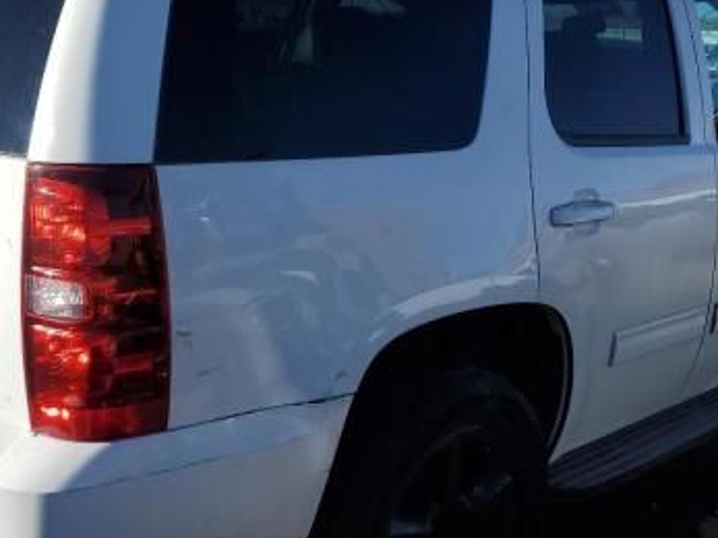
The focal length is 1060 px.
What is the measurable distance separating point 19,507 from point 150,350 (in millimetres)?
365

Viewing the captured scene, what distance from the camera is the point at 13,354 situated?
1933mm

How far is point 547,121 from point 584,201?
0.24m

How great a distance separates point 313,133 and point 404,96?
334 millimetres

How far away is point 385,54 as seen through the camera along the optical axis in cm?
246

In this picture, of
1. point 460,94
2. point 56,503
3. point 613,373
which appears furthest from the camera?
point 613,373

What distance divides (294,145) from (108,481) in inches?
30.4

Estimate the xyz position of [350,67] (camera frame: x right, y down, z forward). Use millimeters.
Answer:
(-20, -447, 2367)

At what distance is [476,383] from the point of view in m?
2.66

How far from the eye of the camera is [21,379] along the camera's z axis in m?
1.93

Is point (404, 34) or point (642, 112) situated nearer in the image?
point (404, 34)

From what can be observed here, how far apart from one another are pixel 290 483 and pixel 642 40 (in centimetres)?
198

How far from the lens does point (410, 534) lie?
2.65 meters

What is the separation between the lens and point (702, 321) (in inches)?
140

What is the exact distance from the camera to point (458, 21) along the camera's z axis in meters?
2.64

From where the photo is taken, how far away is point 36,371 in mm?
1907

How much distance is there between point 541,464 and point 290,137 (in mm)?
1284

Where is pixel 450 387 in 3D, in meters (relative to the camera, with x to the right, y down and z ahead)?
(0.22, 0.29, 2.59)

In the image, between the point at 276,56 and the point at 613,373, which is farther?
the point at 613,373

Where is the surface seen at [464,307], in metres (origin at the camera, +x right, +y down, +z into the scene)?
(0.25, 0.09, 2.53)

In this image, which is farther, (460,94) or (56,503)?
(460,94)

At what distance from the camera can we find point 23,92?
1.94 metres

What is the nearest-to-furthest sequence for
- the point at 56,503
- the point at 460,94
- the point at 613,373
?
the point at 56,503 < the point at 460,94 < the point at 613,373
